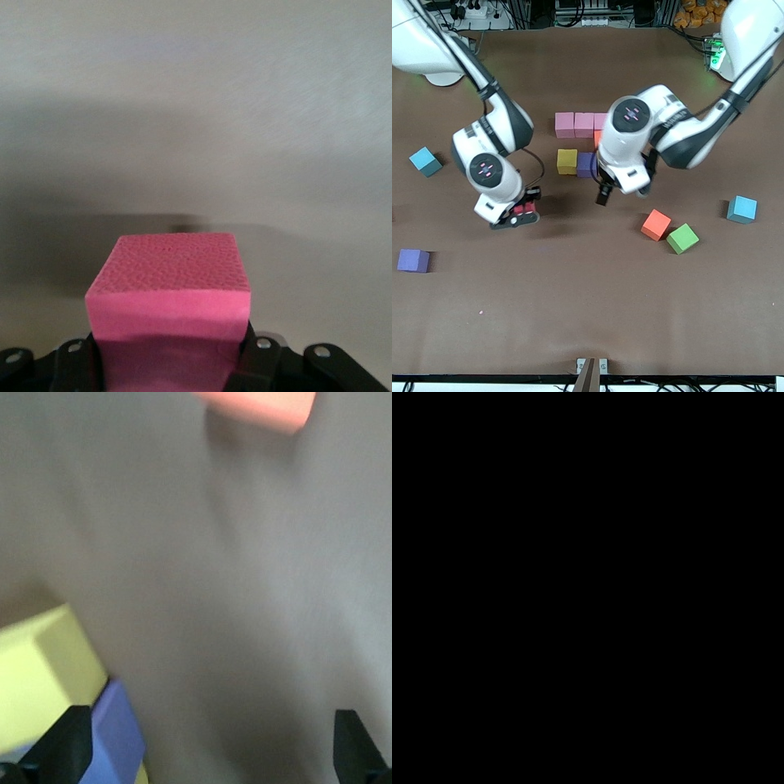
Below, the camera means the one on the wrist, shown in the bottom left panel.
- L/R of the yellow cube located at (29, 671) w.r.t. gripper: left
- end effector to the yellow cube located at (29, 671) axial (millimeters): 84
